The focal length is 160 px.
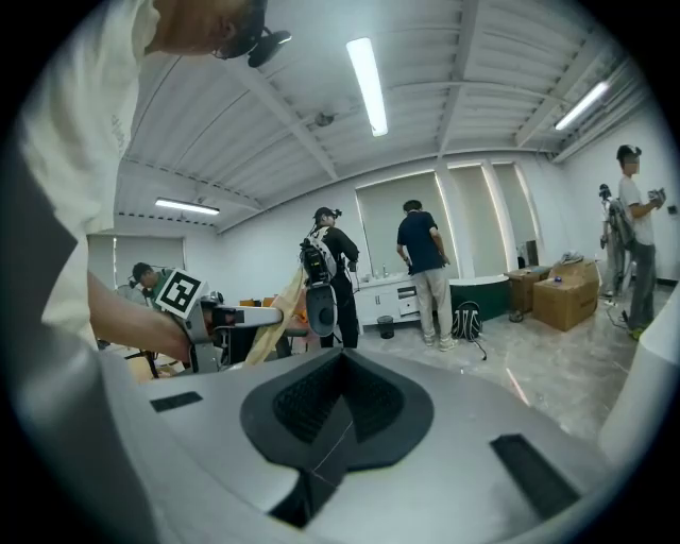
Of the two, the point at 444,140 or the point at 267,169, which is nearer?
the point at 444,140

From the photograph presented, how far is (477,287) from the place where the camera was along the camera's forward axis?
1.705 meters

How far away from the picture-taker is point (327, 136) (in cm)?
189.6

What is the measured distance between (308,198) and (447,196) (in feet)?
9.057

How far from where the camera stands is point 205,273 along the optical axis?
12.329ft

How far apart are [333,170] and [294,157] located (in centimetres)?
68.2

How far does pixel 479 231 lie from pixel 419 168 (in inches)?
63.48

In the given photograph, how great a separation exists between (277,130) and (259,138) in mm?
277

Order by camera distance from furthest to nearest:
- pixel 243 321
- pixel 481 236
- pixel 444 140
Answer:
pixel 481 236 > pixel 444 140 > pixel 243 321

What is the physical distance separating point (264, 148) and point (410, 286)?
289.3 centimetres

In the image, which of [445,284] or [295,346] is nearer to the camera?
[445,284]

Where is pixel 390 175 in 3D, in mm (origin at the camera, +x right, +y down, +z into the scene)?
(981, -1770, 2761)

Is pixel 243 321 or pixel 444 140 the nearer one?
pixel 243 321

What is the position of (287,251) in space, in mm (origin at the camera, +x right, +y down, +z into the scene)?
(-1181, -367, 3504)

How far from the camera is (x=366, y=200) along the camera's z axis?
298.8cm

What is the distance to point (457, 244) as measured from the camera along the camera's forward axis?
240.3 cm

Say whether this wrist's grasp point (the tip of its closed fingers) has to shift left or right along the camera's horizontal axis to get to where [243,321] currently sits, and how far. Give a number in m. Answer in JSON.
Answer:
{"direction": "left", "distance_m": 0.134}

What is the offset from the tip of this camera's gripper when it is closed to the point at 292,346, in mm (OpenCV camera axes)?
(-718, 1176, 2162)

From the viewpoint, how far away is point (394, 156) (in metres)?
2.400

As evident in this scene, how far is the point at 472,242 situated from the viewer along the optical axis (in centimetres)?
235.7

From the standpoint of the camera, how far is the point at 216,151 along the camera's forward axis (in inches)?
61.97

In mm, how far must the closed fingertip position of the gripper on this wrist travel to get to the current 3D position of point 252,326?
177

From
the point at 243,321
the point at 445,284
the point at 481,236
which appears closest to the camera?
the point at 243,321

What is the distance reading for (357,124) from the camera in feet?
5.701

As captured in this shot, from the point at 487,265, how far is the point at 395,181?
2.321 meters

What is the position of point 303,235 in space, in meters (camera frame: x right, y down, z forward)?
(-0.784, -0.696, 3.368)

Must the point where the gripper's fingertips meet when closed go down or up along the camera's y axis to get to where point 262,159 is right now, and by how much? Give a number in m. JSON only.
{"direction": "up", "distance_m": 1.741}
